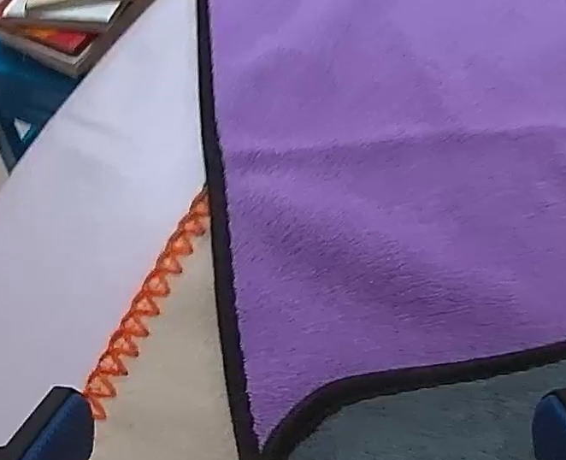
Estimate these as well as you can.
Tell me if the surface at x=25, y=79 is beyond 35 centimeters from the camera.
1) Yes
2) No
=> 1
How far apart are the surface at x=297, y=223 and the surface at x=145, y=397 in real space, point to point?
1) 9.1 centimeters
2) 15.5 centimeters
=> 1
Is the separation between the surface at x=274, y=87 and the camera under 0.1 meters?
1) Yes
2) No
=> 2
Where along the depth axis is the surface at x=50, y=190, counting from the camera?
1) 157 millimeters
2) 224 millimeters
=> 2
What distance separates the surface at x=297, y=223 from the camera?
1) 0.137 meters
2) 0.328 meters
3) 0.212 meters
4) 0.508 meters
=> 3
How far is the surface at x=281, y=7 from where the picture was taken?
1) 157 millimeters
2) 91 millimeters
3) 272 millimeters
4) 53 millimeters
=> 3
